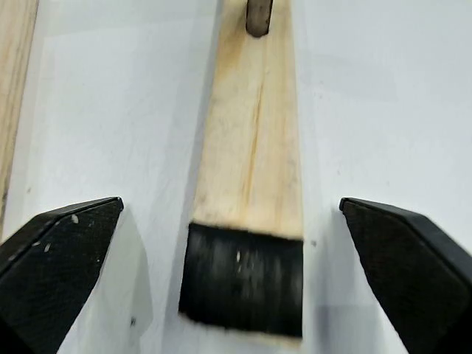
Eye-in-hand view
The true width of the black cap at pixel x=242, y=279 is 44 mm.
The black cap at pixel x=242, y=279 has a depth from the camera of 78 mm.
